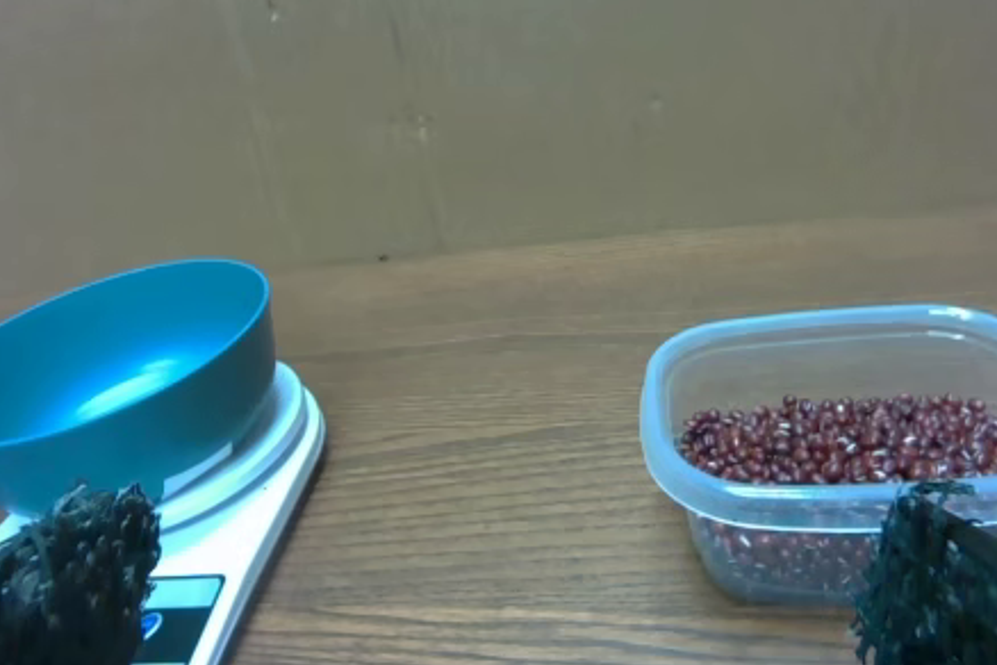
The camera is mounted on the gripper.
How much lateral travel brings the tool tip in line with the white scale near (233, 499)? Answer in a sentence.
Taken left-right from the claw, the white scale near (233, 499) is located 5.6 in to the left.
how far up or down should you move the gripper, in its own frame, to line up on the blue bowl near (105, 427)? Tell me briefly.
It's 4.6 in down in the gripper's frame.
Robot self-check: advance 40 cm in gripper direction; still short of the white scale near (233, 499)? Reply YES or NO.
NO
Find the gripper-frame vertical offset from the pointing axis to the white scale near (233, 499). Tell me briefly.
Move 7.2 in down.
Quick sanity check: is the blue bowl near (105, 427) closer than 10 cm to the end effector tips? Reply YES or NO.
NO
